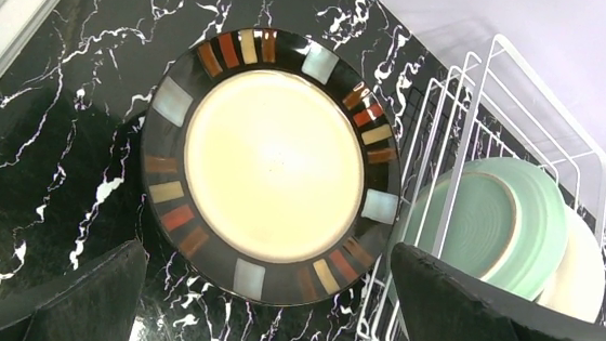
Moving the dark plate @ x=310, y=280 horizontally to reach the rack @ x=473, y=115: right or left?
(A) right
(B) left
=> A
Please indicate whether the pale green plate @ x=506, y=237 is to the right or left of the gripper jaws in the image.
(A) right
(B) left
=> A
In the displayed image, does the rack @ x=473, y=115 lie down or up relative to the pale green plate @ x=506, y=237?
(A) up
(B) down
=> A
